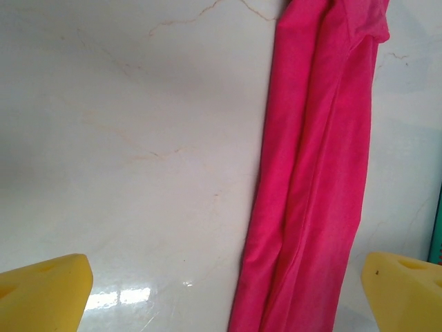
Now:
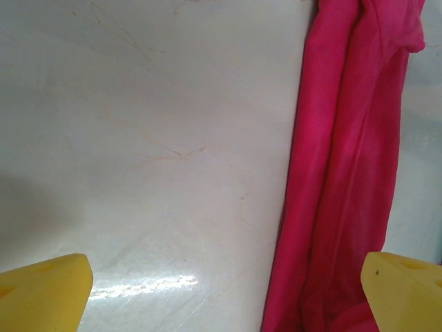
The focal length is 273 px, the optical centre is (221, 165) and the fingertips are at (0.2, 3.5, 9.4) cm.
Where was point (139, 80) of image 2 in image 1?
[118, 91]
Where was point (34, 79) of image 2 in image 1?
[28, 92]
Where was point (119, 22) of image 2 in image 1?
[100, 44]
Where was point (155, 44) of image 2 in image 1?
[132, 61]
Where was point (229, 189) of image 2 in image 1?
[203, 186]
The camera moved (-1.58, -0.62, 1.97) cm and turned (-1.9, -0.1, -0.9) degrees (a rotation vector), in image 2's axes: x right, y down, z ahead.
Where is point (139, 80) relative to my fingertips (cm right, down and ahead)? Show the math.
Match in image 1: (118, 91)
Lens distortion: small
Corrected for the turn = (118, 91) rotated by (1.9, 0.1, 0.9) degrees = (119, 80)
Shift in x = 119 - 139 = -20 px
Pixels from centre = 119 - 221 = -102 px
Depth = (focal length * move right - pixels from centre * move ahead) / shift = (273 * (-1.58) - (-102) * 1.97) / (-20) = (-431.34 - (-200.94)) / (-20) = -230.4 / (-20) = 11.5 cm
Right of the camera = (x - centre x) * depth / focal length = (139 - 221) * 11.5 / 273 = -3.5 cm
Down from the camera = (y - centre y) * depth / focal length = (80 - 165) * 11.5 / 273 = -3.6 cm
From the fingertips = (right, down, depth) - fingertips = (-3.5, -3.6, 11.5) - (0.2, 3.5, 9.4) = (-3.7, -7.1, 2.1) cm
Between the fingers? no
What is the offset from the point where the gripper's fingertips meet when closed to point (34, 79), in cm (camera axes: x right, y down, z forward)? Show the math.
Match in image 1: (28, 92)
Lens distortion: small
Corrected for the turn = (28, 92) rotated by (1.9, 0.1, 0.9) degrees = (28, 79)
Shift in x = 28 - 34 = -6 px, too small to triangulate
Estimated depth: about 9.4 cm
Right of the camera = (x - centre x) * depth / focal length = (34 - 221) * 9.4 / 273 = -6.4 cm
Down from the camera = (y - centre y) * depth / focal length = (79 - 165) * 9.4 / 273 = -3.0 cm
From the fingertips = (right, down, depth) - fingertips = (-6.4, -3.0, 9.4) - (0.2, 3.5, 9.4) = (-6.6, -6.5, 0.0) cm
Between the fingers? no
